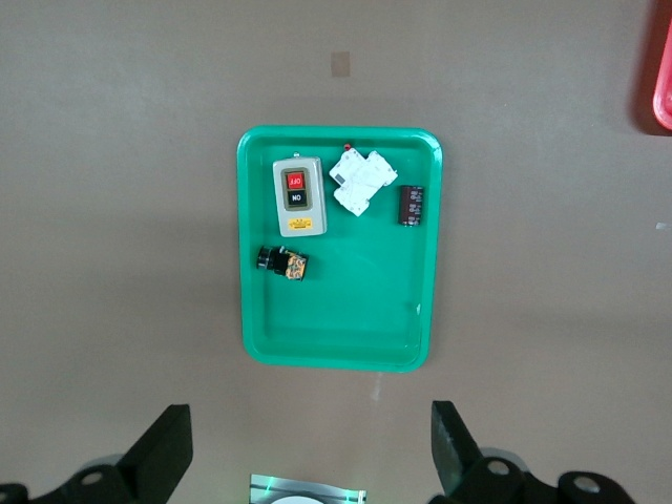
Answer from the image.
The straight-line distance between the gripper tips and the green tray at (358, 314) is 42.9 cm.
